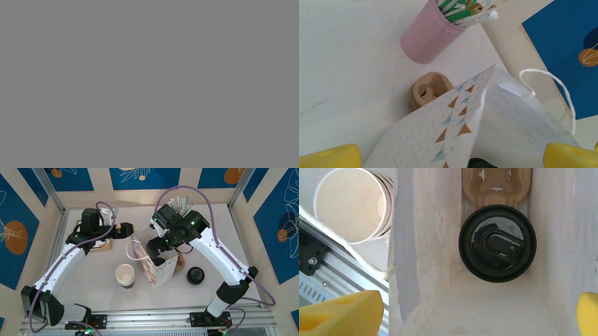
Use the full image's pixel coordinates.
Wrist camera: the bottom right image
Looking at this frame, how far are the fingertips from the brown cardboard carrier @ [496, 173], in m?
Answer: about 0.306 metres
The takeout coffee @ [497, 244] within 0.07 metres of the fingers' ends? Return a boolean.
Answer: false
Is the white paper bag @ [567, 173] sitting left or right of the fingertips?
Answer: right
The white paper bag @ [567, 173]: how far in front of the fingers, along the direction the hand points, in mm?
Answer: about 98 millimetres
